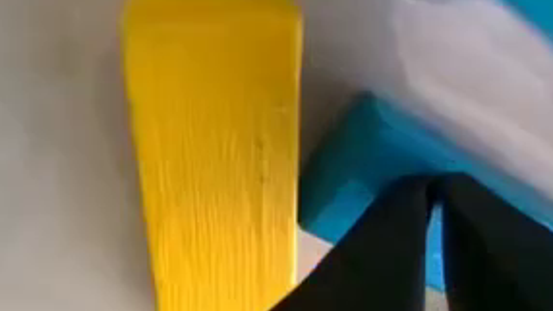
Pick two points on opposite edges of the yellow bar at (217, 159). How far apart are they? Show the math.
Actual size ≈ 2.3 cm
Endpoints: (138, 159), (296, 159)
Size in pixels = 296 − 138 = 158 px
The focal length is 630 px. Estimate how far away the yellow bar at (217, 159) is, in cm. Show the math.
Distance from the camera = focal length × actual size / size in pixels = 630 × 2.3 / 158 = 9.2 cm
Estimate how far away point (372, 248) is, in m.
0.076
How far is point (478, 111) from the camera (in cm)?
12.0
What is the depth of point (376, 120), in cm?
10.6
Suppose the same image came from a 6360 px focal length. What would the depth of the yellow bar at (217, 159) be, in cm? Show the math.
Distance from the camera = focal length × actual size / size in pixels = 6360 × 2.3 / 158 = 92.6 cm
